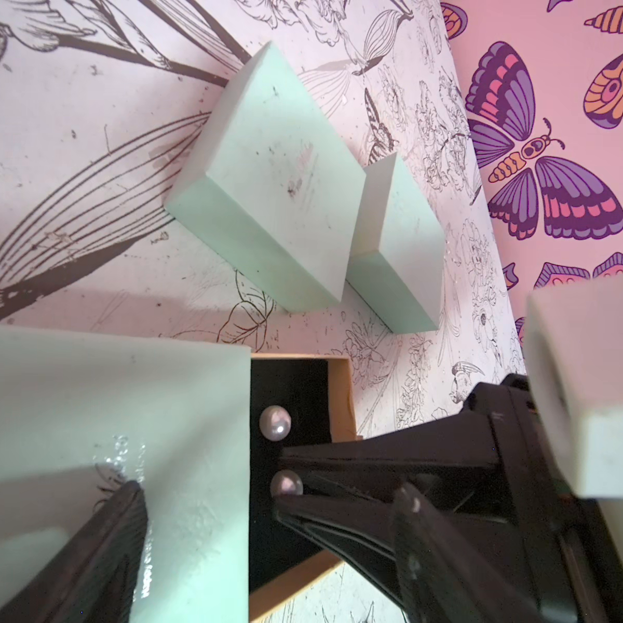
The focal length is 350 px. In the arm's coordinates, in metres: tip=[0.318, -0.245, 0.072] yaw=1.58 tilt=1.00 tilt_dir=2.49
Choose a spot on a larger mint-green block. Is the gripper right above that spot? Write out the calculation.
Larger mint-green block: pixel (264, 195)
Going straight down, the gripper lands at: (213, 488)
Offset right in the picture ≈ 0.019 m
Offset up in the picture ≈ 0.107 m
Picture right, in the arm's axes = (cos(yaw), sin(yaw)) = (cos(1.58), sin(1.58)) = (-0.009, 1.000)
Picture up, in the arm's axes = (-sin(yaw), cos(yaw)) = (-1.000, -0.009)
Move = offset right * picture right + offset up * picture up = 0.019 * (-0.009, 1.000) + 0.107 * (-1.000, -0.009) = (-0.107, 0.018) m
New position = tip + move = (0.318, -0.245) + (-0.107, 0.018) = (0.211, -0.227) m
Length of the move = sqrt((-0.107)^2 + 0.018^2) = 0.109 m
Lined up (within 0.02 m)? 0.109 >= 0.02, so no
